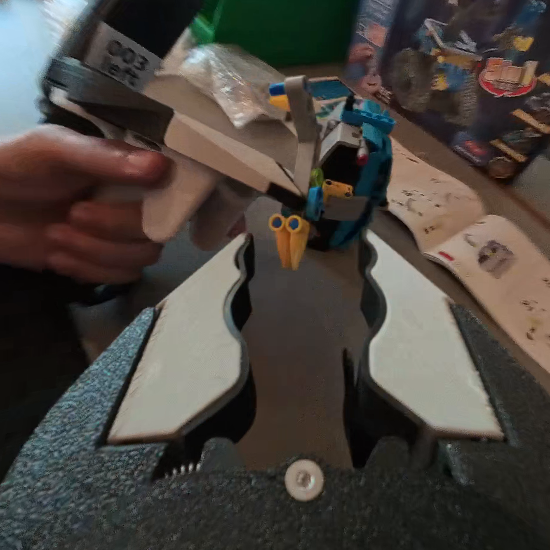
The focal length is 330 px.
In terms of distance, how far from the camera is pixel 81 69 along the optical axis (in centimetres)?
15.5

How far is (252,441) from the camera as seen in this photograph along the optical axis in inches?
8.26

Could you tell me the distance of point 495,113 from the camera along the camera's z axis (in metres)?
0.39

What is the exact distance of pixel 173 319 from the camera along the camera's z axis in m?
0.09

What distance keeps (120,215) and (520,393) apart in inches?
7.48

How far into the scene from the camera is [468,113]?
0.41 m

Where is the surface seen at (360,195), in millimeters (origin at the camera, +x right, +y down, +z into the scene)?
(69, -63, 251)

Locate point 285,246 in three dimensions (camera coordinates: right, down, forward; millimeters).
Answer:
(5, -13, 143)

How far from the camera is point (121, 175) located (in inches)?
6.32

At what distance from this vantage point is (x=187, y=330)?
88 mm

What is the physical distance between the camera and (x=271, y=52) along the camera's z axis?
19.01 inches

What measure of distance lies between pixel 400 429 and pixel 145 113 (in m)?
0.15

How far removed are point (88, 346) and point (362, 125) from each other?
23.4 cm

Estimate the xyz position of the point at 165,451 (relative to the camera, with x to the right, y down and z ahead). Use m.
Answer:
(-0.019, 0.032, 0.063)

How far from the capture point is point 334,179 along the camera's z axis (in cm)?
24.3

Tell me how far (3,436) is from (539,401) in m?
0.22
